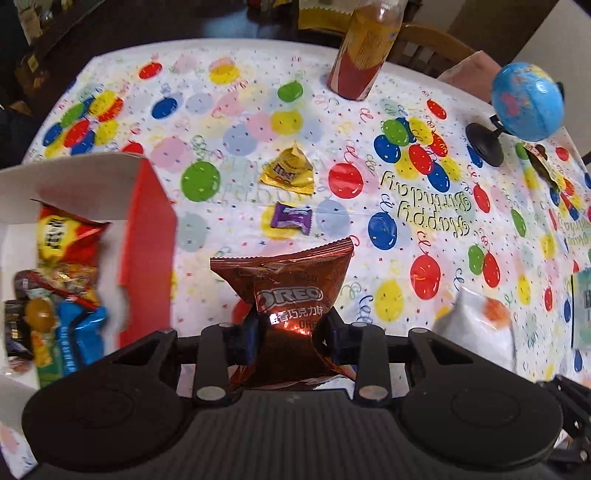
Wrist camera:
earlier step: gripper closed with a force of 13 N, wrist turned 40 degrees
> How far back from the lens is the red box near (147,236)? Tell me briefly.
I'd say 18.1 cm.
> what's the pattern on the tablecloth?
it's white with colourful balloons and birthday lettering printed on it.
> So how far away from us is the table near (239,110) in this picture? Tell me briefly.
The depth is 32.8 cm.
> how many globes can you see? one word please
one
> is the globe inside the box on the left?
no, it's standing on the table at the upper right.
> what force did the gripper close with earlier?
13 N
